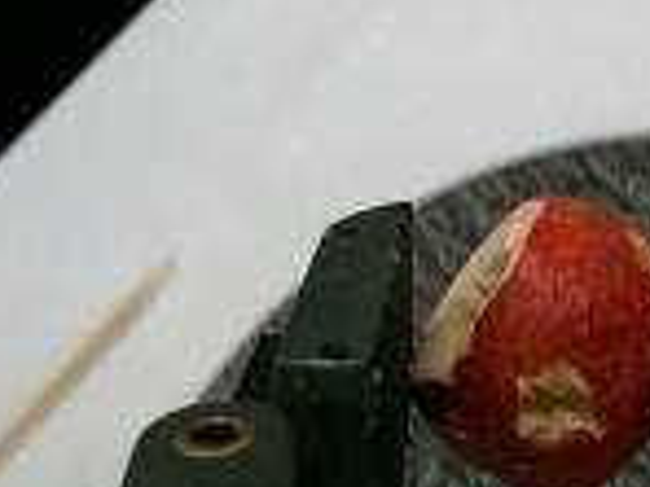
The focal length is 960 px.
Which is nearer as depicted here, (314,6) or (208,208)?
(208,208)

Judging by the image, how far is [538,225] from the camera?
0.321 ft

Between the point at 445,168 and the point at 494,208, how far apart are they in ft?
0.203

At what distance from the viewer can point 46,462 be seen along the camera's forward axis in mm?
327

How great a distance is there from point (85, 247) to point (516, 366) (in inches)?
13.47

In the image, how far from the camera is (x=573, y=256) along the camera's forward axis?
92 mm

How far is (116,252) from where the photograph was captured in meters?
0.394

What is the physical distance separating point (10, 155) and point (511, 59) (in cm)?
30.3

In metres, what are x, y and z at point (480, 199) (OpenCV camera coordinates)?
(0.042, -0.012, 0.249)

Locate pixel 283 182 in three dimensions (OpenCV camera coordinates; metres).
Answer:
(-0.014, -0.023, 0.358)

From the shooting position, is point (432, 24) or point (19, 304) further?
point (19, 304)

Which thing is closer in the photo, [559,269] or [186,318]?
[559,269]

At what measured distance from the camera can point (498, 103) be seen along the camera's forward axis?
0.313m

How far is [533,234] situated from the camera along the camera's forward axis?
0.313 ft

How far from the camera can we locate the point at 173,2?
55.0cm

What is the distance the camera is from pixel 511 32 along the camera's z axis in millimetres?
336

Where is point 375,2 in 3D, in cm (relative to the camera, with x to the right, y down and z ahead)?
(2.3, -10.4, 41.3)

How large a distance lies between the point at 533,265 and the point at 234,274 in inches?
9.81

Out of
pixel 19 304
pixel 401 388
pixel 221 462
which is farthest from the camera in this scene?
pixel 19 304

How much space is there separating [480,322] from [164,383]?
237 millimetres

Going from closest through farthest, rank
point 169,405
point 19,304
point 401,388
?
point 401,388, point 169,405, point 19,304

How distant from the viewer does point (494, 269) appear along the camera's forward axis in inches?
3.75

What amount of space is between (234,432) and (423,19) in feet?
1.072
